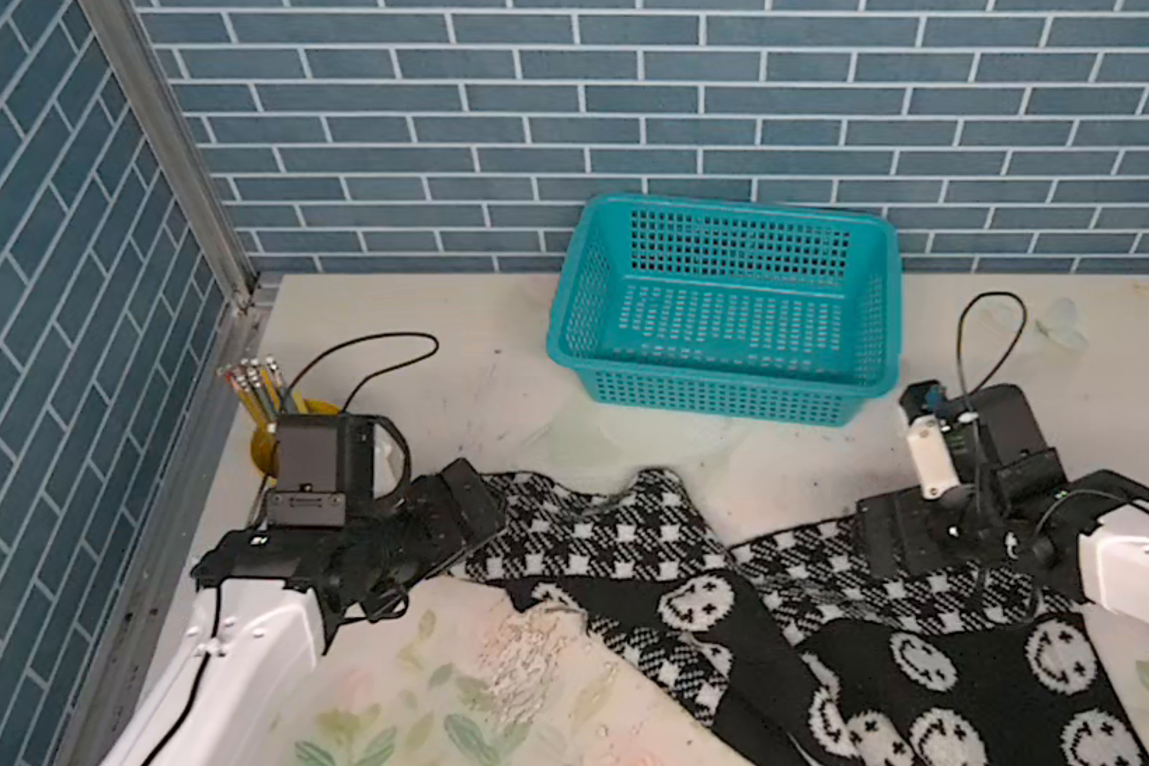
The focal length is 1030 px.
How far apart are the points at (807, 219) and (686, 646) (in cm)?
50.1
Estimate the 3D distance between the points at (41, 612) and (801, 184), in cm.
84.8
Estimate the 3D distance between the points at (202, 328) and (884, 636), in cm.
83.8
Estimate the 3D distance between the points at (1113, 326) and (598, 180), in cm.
62.2
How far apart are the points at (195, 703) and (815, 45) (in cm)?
80.4
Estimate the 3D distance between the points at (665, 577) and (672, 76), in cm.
50.4
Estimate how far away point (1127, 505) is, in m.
0.64
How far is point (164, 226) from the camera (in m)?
1.11
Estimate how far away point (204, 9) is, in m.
0.99
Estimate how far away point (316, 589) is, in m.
0.59
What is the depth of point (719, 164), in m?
1.15
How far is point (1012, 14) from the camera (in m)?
1.01
